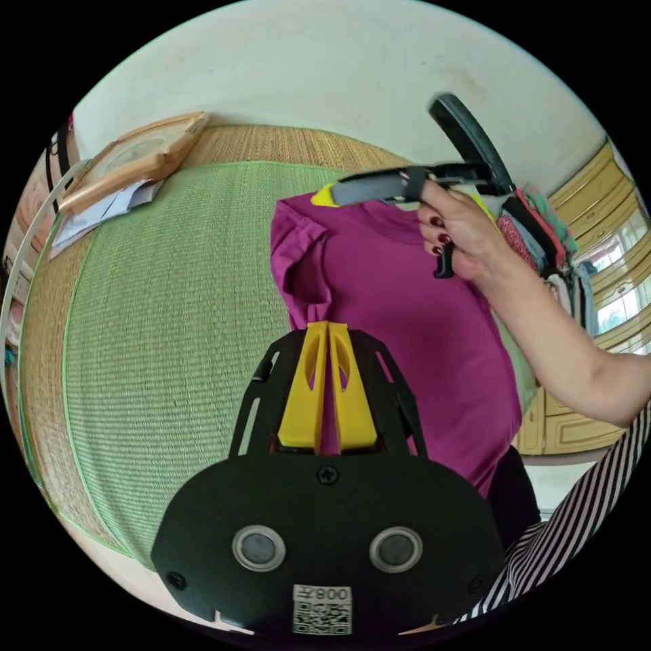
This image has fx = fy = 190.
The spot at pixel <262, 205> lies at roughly 25 cm from the camera.
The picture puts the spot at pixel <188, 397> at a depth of 16 cm.
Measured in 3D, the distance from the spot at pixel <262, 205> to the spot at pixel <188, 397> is 28 cm.
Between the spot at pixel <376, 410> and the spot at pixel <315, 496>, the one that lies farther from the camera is the spot at pixel <376, 410>.
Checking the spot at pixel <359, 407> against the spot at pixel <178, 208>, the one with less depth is the spot at pixel <359, 407>.
